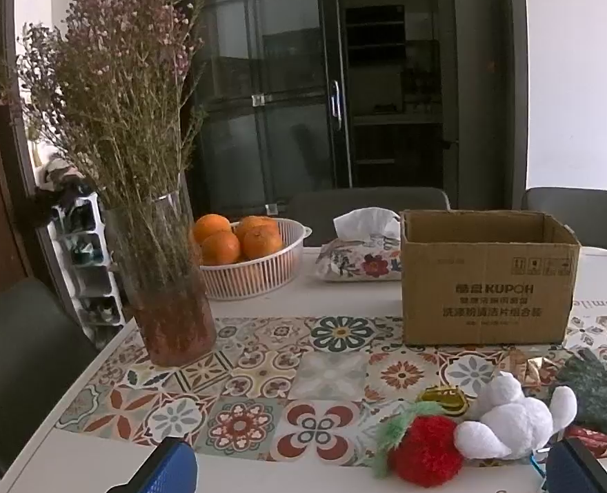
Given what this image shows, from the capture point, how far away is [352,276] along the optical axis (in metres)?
0.747

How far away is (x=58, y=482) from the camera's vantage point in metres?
0.395

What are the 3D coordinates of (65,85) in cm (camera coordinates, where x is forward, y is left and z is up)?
(43.7, 29.5, 20.8)

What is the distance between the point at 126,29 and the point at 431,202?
0.693m

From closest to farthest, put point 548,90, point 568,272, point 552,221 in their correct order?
point 568,272 < point 552,221 < point 548,90

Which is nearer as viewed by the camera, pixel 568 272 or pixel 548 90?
pixel 568 272

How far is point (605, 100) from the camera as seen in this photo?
1.317m

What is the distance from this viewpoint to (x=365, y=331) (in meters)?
0.612

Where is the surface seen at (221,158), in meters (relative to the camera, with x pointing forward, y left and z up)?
(1.922, 0.383, 0.414)

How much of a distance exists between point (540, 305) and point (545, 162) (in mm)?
1259

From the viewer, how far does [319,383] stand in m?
0.512

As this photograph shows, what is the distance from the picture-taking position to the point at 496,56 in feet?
5.169

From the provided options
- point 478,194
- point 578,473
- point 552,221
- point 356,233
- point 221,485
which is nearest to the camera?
point 578,473

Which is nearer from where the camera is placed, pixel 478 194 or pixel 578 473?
pixel 578 473

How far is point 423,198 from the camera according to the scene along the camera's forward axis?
89.6cm

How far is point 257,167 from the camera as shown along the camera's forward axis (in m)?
1.903

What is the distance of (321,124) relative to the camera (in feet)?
5.776

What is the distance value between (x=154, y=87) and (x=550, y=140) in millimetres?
1511

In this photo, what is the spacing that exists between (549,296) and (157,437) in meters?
0.526

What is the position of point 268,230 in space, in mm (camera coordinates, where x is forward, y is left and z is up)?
(750, 62, 29)

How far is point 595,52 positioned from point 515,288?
1.430m

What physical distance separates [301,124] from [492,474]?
5.386ft
